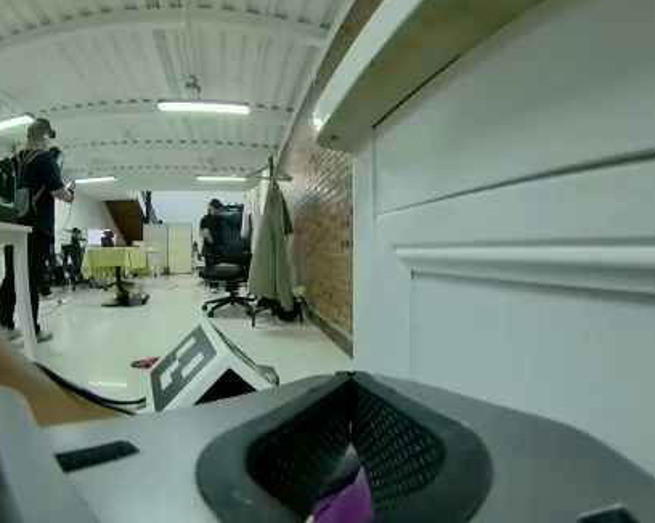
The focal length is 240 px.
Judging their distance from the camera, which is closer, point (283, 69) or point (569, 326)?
point (569, 326)

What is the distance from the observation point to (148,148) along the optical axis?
4.05 metres

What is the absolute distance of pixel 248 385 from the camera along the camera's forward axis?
0.13 metres

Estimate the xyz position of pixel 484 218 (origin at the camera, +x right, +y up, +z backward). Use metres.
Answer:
(0.085, 0.023, -0.116)

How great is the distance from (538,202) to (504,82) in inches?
2.71

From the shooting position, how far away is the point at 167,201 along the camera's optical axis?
554.1 centimetres

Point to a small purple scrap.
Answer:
(342, 518)

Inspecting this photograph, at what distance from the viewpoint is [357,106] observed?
0.623 ft

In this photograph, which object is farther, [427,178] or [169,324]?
[169,324]

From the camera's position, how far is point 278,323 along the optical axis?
2.27 m

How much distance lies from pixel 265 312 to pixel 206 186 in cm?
422.9

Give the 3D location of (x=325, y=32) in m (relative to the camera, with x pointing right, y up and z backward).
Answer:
(-0.075, 2.265, -1.867)

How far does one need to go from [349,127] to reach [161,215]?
694.7 cm

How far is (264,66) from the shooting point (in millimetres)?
2438

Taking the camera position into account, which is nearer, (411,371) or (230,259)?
(411,371)

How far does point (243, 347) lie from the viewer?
5.365 ft

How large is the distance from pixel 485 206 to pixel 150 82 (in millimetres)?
4049

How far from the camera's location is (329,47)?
1688mm
